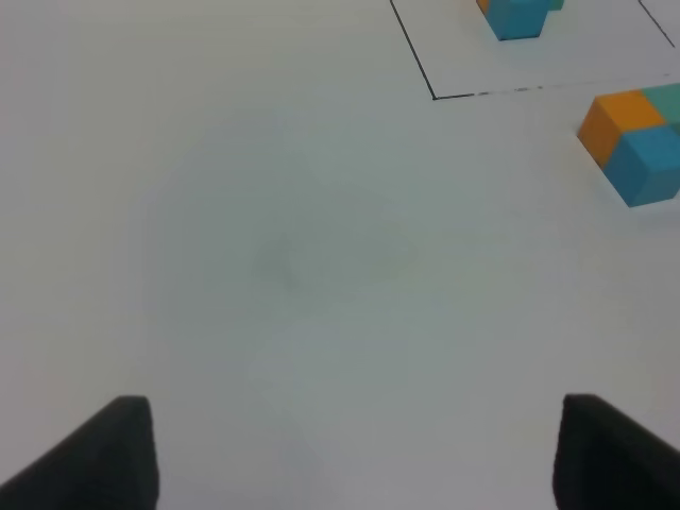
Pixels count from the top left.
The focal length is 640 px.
Comparing the surface at (434,424) with the surface at (80,153), the nearer to the camera is the surface at (434,424).
Of the surface at (615,444) and the surface at (276,137), the shallower in depth is the surface at (615,444).
The distance from the camera to the surface at (230,255) exceeds that to the surface at (601,443) by 32.1 cm.
A string stretched from the surface at (276,137) to the surface at (434,424) would measure 25.0 cm.
